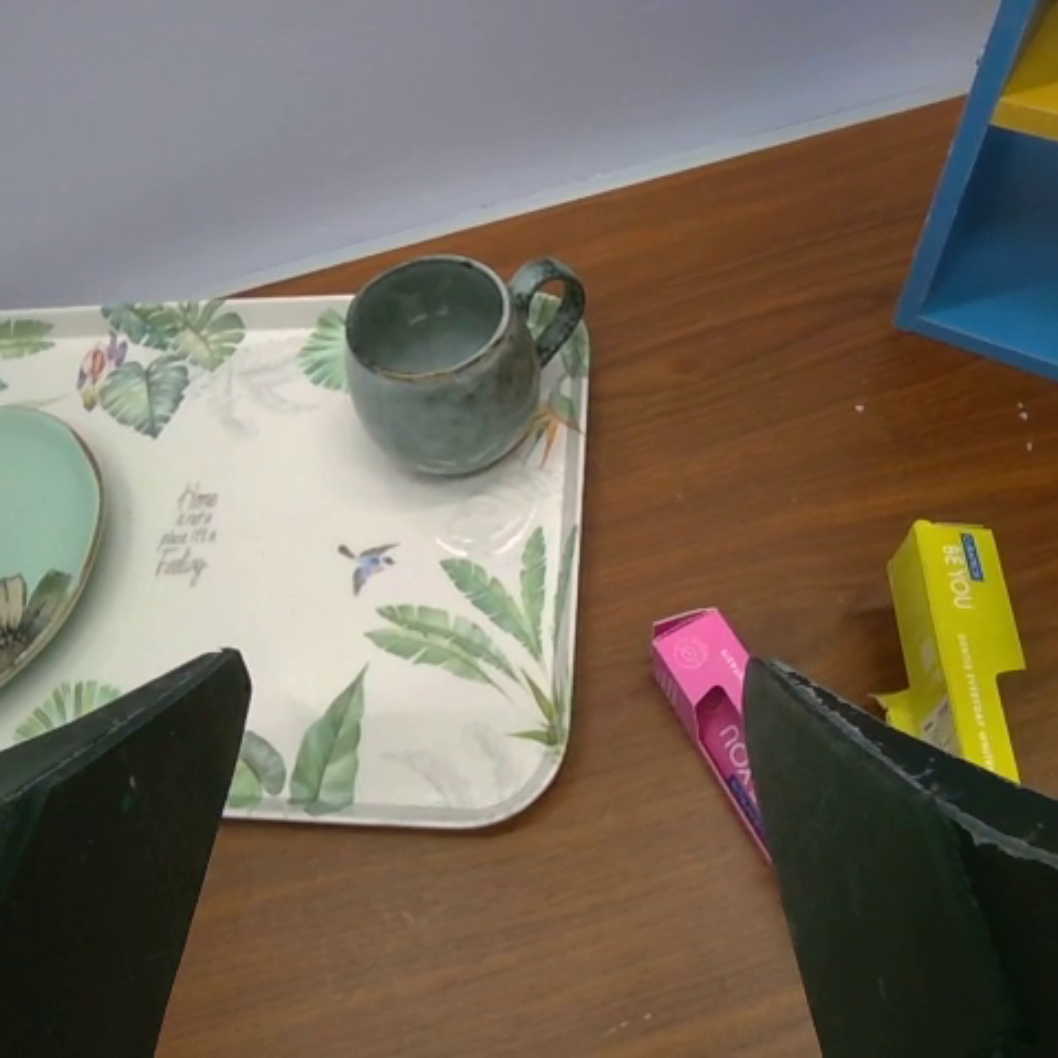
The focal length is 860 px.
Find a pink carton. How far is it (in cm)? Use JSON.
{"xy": [697, 655], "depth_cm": 36.4}
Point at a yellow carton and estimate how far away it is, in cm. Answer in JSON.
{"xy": [957, 633], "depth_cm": 31.8}
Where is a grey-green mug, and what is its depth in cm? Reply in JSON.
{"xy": [448, 325], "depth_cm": 43.6}
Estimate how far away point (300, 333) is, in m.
0.528
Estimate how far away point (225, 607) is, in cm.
43.8
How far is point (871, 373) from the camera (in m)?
0.470
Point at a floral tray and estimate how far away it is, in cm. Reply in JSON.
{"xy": [395, 605], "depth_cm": 42.8}
